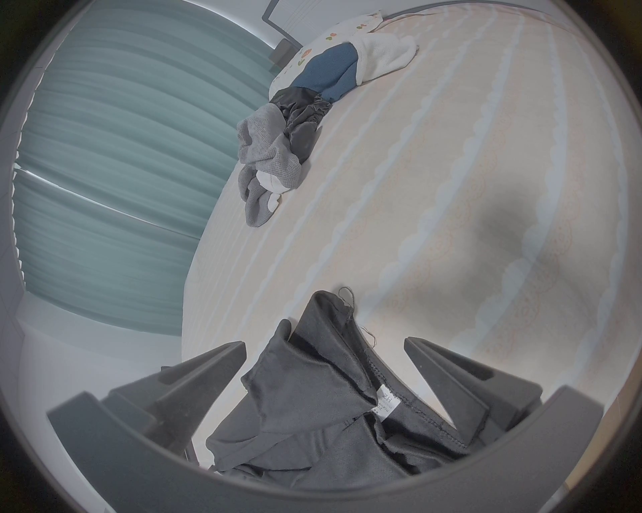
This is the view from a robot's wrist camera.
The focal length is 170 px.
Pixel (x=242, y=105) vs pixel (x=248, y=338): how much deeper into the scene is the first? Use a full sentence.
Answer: The range offset of pixel (x=242, y=105) beyond pixel (x=248, y=338) is 71.5 centimetres.
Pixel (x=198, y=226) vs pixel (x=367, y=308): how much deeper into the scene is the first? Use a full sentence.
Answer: The range offset of pixel (x=198, y=226) beyond pixel (x=367, y=308) is 119.9 centimetres.
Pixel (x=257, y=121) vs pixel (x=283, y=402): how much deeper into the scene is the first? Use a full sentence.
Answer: The range offset of pixel (x=257, y=121) beyond pixel (x=283, y=402) is 9.8 centimetres.
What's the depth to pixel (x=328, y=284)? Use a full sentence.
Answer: In this image, the depth of pixel (x=328, y=284) is roughly 18.1 centimetres.
